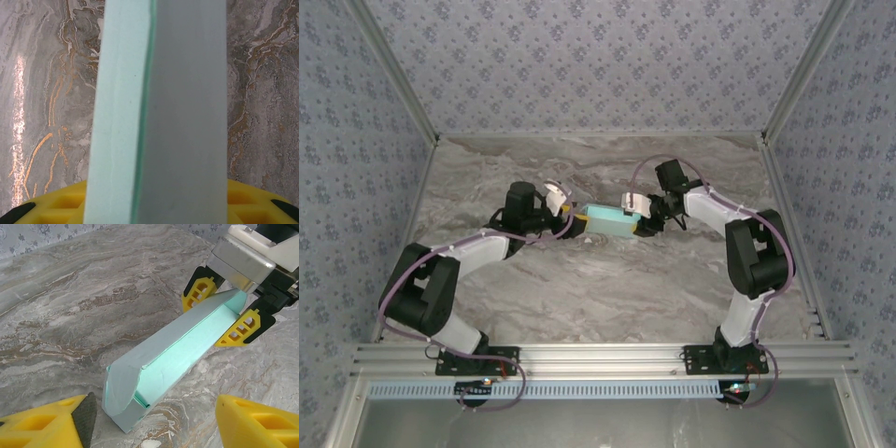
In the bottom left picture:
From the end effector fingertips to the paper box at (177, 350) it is 6.4 centimetres.
